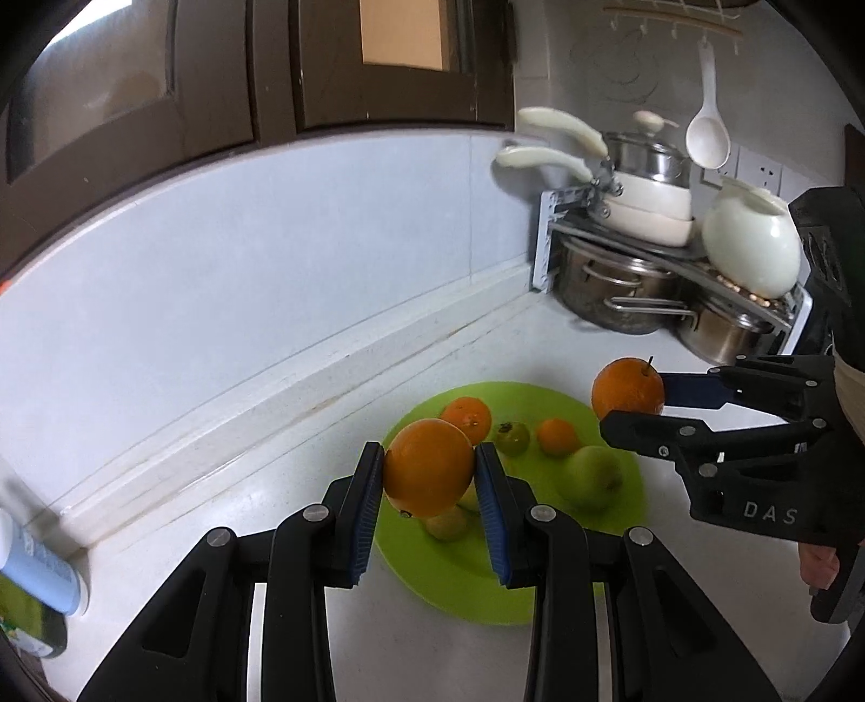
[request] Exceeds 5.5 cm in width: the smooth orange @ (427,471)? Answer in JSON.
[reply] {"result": false}
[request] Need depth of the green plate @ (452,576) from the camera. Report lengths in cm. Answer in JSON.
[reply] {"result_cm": 18.7}
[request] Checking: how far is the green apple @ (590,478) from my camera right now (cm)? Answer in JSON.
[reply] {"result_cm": 20.4}
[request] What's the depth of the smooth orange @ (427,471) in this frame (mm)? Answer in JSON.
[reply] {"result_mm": 103}
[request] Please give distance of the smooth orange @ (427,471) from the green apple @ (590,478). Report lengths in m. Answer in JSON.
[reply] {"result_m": 0.159}
